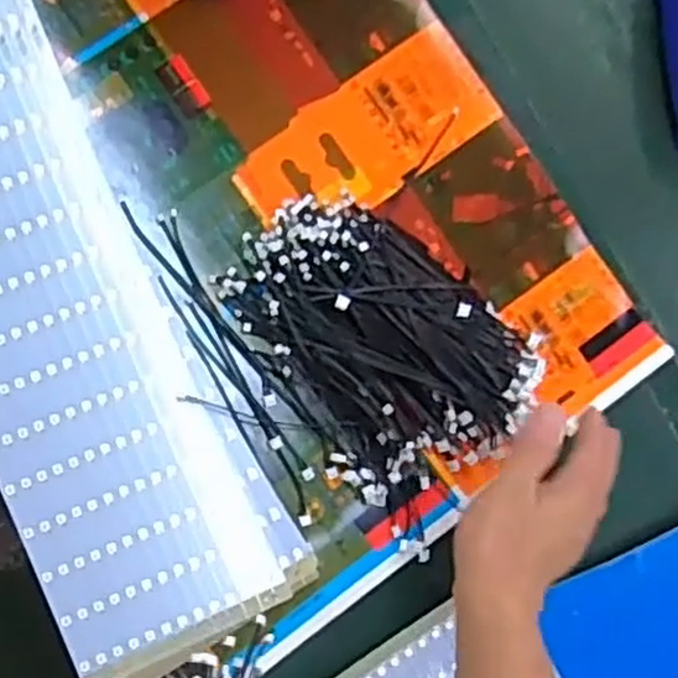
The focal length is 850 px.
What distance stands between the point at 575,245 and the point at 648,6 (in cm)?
17.7

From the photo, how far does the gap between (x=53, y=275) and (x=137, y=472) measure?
0.418ft

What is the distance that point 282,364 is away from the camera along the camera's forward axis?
539 mm

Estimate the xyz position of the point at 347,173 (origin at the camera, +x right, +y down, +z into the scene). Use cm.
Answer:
(0.1, -10.2, 57.1)

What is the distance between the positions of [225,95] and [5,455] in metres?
0.262

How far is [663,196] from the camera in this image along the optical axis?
0.660 m

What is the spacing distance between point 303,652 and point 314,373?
0.579ft

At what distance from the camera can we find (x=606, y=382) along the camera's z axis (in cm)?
59.5

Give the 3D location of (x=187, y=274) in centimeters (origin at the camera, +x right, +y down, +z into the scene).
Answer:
(-9.6, -3.9, 53.1)

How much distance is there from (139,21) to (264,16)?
7.9 centimetres

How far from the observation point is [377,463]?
537 mm

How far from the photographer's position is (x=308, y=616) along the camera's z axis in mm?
522

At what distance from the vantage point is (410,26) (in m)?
0.592

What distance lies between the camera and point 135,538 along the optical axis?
0.480m

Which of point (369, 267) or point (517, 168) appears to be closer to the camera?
point (369, 267)

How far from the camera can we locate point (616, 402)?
0.594m

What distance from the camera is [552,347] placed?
1.938 ft

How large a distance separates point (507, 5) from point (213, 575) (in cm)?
42.8

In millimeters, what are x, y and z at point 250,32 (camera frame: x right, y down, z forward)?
(-59, -188, 564)
